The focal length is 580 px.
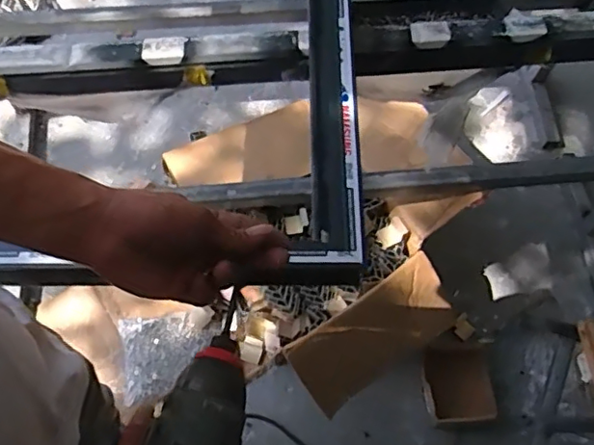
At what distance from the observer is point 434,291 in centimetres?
117.6

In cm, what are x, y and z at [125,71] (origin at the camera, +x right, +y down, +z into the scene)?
(-22.2, -19.6, 75.3)

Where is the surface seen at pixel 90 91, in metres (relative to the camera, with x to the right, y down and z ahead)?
(-0.279, -0.178, 0.784)

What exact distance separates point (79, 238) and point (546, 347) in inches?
47.53

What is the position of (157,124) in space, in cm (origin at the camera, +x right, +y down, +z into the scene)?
(-39.2, -27.6, 163.4)

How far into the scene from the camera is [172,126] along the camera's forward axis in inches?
65.53

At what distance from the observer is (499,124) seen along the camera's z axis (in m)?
1.621

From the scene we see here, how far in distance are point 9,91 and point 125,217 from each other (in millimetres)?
479

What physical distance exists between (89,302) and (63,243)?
1.036 metres

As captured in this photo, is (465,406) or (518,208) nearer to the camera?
(465,406)

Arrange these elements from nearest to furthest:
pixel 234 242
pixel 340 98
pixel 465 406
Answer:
pixel 234 242 < pixel 340 98 < pixel 465 406

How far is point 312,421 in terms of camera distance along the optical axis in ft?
4.226

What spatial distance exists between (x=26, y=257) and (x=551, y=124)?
1435mm

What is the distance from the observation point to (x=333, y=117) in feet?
2.160

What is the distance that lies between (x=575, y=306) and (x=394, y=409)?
50.1cm

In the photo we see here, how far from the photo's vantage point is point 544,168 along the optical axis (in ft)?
3.696

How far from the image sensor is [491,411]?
1224mm

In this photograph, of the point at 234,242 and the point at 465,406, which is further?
the point at 465,406

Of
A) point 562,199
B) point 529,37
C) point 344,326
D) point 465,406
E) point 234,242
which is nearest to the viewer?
point 234,242

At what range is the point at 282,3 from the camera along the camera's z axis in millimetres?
1327

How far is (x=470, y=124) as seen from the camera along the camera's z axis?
164.1 centimetres

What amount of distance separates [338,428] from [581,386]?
546mm

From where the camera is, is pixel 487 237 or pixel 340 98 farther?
pixel 487 237
